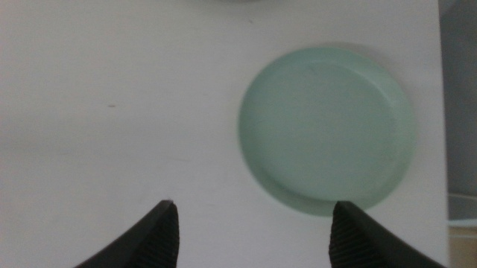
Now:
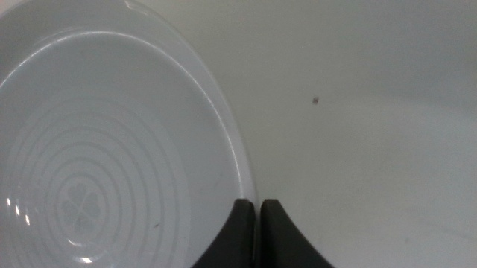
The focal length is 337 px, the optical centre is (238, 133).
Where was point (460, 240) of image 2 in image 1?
[183, 169]
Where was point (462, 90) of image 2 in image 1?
[177, 101]
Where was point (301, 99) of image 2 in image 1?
[103, 112]
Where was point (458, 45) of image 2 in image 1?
[174, 82]
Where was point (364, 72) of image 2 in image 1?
[134, 97]
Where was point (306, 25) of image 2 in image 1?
[104, 75]
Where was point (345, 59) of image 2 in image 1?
[124, 91]
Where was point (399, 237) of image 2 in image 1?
[156, 173]
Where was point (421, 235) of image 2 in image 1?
[166, 170]
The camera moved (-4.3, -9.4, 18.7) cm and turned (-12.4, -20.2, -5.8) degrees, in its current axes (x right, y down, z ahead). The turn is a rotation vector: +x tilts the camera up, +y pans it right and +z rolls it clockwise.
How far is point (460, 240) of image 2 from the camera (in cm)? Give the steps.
Match in image 1: (183, 169)
Lens distortion: small
With the camera's turn undone = (183, 169) rotated by (12.4, 20.2, 5.8) degrees = (304, 95)
Shift in x = 304 - 460 = -156 px
Pixels from centre = 304 - 238 = 66 px
Depth = (focal length * move right - pixels from centre * move ahead) / shift = (337 * (-4.3) - 66 * 18.7) / (-156) = (-1449.1 - 1234.2) / (-156) = -2683.3 / (-156) = 17.2 cm
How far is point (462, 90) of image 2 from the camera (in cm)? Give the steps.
Match in image 1: (177, 101)
Lens distortion: small
With the camera's turn undone = (177, 101) rotated by (12.4, 20.2, 5.8) degrees = (305, 24)
Shift in x = 305 - 462 = -157 px
Pixels from centre = 305 - 238 = 67 px
Depth = (focal length * move right - pixels from centre * move ahead) / shift = (337 * (-4.3) - 67 * 18.7) / (-157) = (-1449.1 - 1252.9) / (-157) = -2702 / (-157) = 17.2 cm
